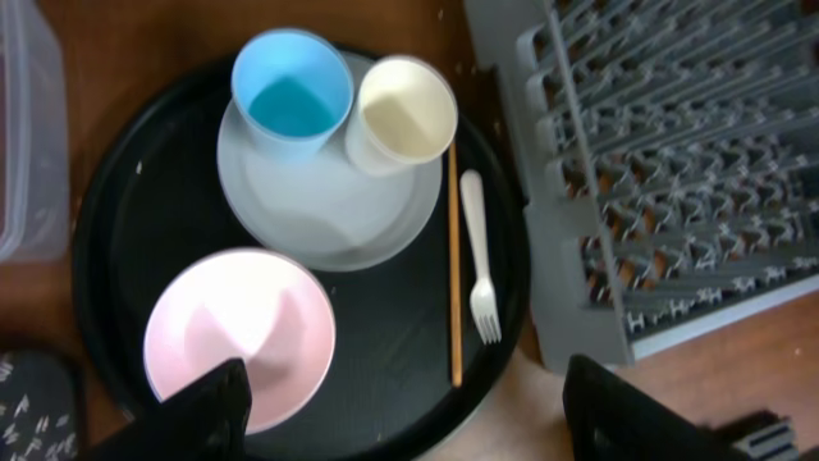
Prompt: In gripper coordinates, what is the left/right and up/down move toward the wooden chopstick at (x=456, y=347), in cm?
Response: Move the gripper 4.2 cm to the right and 18.8 cm down.

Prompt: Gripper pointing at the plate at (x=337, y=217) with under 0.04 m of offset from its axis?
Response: No

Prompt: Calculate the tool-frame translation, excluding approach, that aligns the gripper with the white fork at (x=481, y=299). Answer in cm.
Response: Aligning the claw with the white fork at (x=481, y=299) in the end effector's frame takes 6.7 cm to the right and 15.6 cm down.

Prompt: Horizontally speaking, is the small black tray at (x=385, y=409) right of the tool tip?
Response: No

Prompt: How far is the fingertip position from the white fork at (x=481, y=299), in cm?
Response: About 30.3 cm from the white fork at (x=481, y=299).

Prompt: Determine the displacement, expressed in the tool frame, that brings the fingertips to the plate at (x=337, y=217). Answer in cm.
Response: The fingertips will meet the plate at (x=337, y=217) after a gripper-frame move of 6.3 cm to the left, 7.4 cm down and 25.4 cm forward.

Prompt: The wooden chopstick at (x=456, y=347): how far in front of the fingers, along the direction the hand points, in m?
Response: 0.221 m from the fingertips.

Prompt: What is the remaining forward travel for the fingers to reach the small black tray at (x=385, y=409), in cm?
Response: I'd say 17.9 cm.

